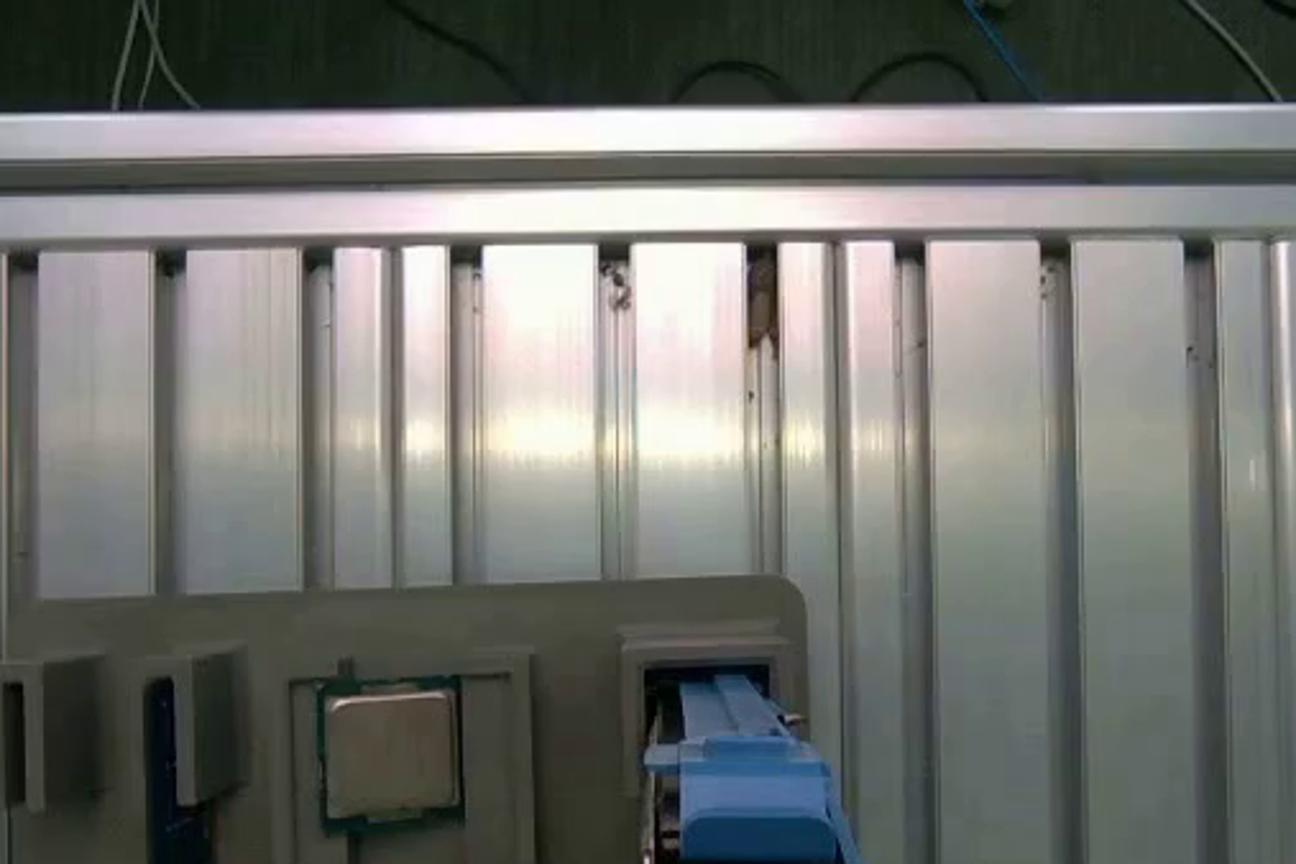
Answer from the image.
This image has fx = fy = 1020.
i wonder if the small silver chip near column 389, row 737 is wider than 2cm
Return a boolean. true
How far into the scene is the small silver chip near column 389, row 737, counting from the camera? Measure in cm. about 25.2cm
